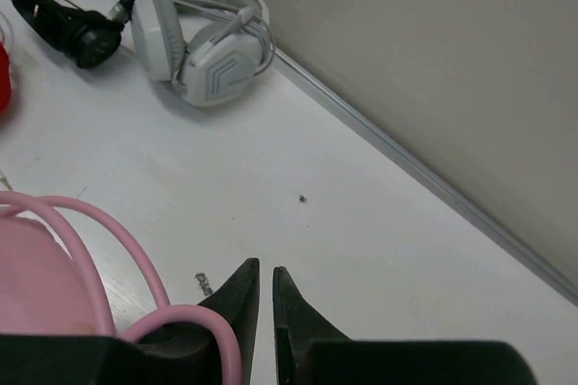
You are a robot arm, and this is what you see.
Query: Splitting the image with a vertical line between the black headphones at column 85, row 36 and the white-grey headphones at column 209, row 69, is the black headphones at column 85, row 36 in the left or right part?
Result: Left.
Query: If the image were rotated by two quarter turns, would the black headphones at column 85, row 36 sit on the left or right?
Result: Right.
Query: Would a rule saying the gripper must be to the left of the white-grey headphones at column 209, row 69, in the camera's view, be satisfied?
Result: No.
